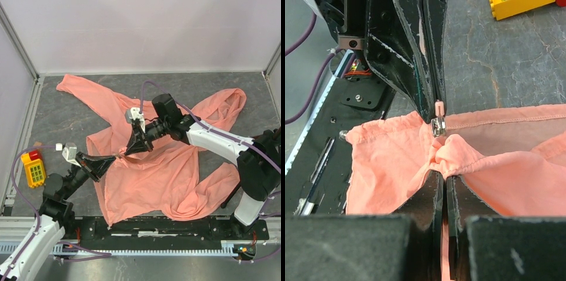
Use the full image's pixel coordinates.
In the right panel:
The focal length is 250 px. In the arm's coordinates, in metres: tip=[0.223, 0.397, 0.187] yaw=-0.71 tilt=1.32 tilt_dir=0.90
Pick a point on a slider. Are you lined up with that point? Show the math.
Slider: pixel (439, 124)
Going straight down, the gripper lands at: (446, 169)
Gap right in the image ≈ -0.004 m
Gap up in the image ≈ 0.029 m
Image right, in the arm's axes = (cos(yaw), sin(yaw)) = (cos(-0.71), sin(-0.71)) = (0.758, -0.652)
Image up, in the arm's axes = (-sin(yaw), cos(yaw)) = (0.652, 0.758)
Move = gap right × image right + gap up × image up = -0.004 × (0.758, -0.652) + 0.029 × (0.652, 0.758) = (0.016, 0.025) m
New position = tip + move = (0.223, 0.397) + (0.016, 0.025) = (0.239, 0.422) m
Length of the move = √(0.016² + 0.025²) = 0.030 m
Lined up (within 0.02 m)? 0.030 ≥ 0.02, so no
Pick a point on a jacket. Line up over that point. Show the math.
Jacket: pixel (445, 172)
Going straight down, the gripper lands at: (446, 169)
Gap right in the image ≈ 0.004 m
Gap up in the image ≈ -0.009 m
Image right, in the arm's axes = (cos(yaw), sin(yaw)) = (cos(-0.71), sin(-0.71)) = (0.758, -0.652)
Image up, in the arm's axes = (-sin(yaw), cos(yaw)) = (0.652, 0.758)
Move = gap right × image right + gap up × image up = 0.004 × (0.758, -0.652) + (-0.009) × (0.652, 0.758) = (-0.003, -0.009) m
New position = tip + move = (0.223, 0.397) + (-0.003, -0.009) = (0.220, 0.388) m
Length of the move = √((-0.003)² + (-0.009)²) = 0.009 m
Already lined up (within 0.02 m)? 0.009 < 0.02, so yes
